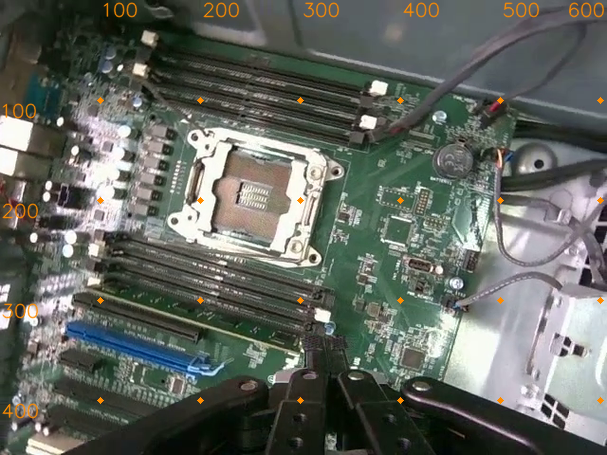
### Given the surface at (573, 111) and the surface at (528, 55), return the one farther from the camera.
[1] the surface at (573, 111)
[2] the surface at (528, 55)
1

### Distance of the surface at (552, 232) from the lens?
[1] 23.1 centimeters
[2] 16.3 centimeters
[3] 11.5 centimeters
1

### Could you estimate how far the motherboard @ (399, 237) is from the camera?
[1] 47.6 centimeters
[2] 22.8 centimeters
2

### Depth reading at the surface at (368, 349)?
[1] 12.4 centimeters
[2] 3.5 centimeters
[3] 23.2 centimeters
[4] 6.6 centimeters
3

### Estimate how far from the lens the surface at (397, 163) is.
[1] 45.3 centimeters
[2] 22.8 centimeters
2

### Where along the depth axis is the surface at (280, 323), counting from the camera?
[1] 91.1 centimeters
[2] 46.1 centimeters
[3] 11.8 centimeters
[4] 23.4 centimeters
4

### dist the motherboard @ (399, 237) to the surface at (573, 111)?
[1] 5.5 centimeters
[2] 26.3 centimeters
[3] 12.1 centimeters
3

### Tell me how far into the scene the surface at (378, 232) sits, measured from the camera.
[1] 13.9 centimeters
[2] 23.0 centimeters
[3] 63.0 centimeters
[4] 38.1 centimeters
2

